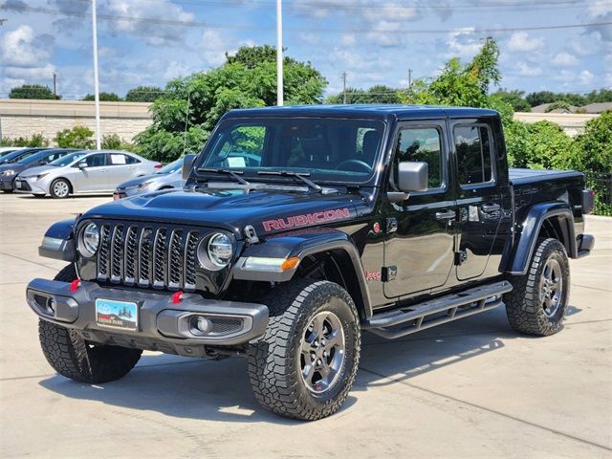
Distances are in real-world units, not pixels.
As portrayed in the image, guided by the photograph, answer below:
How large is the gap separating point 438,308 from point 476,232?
908 millimetres

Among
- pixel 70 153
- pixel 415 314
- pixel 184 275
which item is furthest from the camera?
pixel 70 153

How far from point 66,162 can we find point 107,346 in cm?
2162

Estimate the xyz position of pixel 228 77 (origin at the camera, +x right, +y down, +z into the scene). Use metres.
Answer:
(-2.54, -4.93, 30.11)

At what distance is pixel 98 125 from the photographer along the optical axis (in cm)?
3681

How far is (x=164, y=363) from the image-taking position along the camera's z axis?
7.21 m

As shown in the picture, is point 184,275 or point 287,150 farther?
point 287,150

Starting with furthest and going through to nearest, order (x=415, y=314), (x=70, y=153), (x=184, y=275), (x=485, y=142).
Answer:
(x=70, y=153)
(x=485, y=142)
(x=415, y=314)
(x=184, y=275)

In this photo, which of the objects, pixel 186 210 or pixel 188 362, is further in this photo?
pixel 188 362

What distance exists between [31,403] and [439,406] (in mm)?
2695

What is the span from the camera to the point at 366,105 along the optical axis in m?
7.48

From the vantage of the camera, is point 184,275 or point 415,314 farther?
point 415,314

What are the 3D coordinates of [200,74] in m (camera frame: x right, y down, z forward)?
(-3.44, -5.06, 30.11)

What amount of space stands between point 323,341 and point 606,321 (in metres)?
4.24

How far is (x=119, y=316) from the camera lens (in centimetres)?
555

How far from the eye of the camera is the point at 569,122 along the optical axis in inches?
2315

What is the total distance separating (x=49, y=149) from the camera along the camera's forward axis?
31.8 metres

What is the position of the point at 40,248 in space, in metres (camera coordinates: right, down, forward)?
(-1.81, 0.13, 6.31)

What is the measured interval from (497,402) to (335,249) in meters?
1.54

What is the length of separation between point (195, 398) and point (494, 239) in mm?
2957

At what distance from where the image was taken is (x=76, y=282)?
19.3 feet

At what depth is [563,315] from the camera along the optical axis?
8.45 metres

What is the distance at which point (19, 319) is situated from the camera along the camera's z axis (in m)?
8.77
